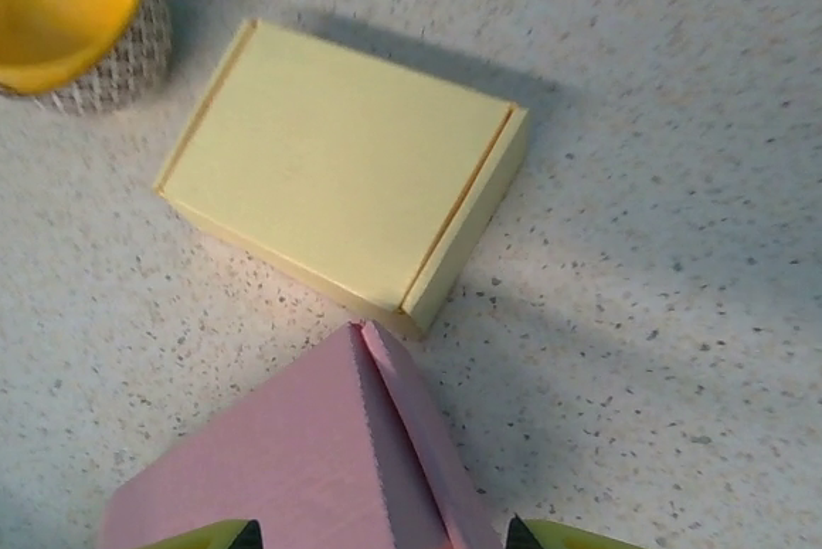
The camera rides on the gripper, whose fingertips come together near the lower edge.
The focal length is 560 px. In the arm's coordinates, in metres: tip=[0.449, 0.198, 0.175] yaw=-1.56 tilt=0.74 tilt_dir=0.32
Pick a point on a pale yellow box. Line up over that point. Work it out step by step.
Pale yellow box: at (356, 170)
Going straight down, the gripper lands at: (456, 514)
Offset right in the picture ≈ -0.043 m
Offset up in the picture ≈ 0.142 m
Picture right, in the arm's axes = (cos(yaw), sin(yaw)) = (cos(-1.56), sin(-1.56)) = (0.011, -1.000)
Picture up, in the arm's axes = (-sin(yaw), cos(yaw)) = (1.000, 0.011)
Move = offset right × picture right + offset up × picture up = -0.043 × (0.011, -1.000) + 0.142 × (1.000, 0.011) = (0.142, 0.045) m
New position = tip + move = (0.449, 0.198) + (0.142, 0.045) = (0.591, 0.243) m
Length of the move = √(0.142² + 0.045²) = 0.149 m
Lined up before the move (within 0.02 m)? 0.149 ≥ 0.02, so no
